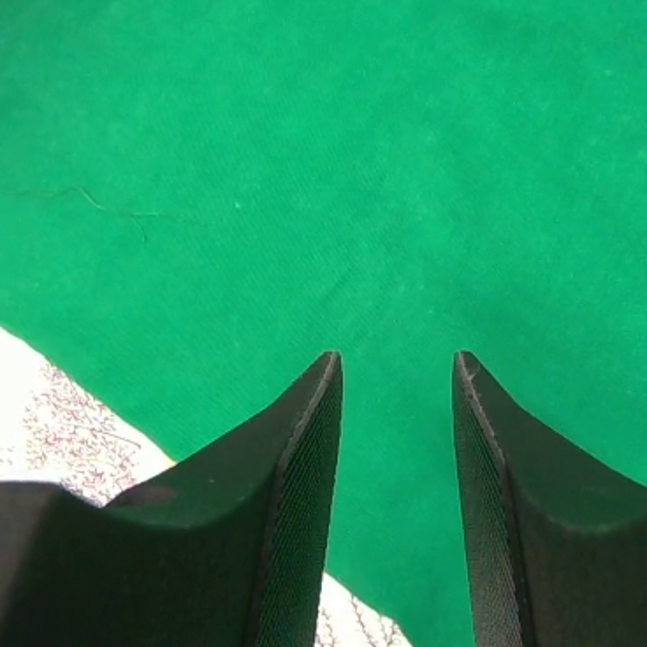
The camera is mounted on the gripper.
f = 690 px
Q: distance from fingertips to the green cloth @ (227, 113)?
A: roughly 156 mm
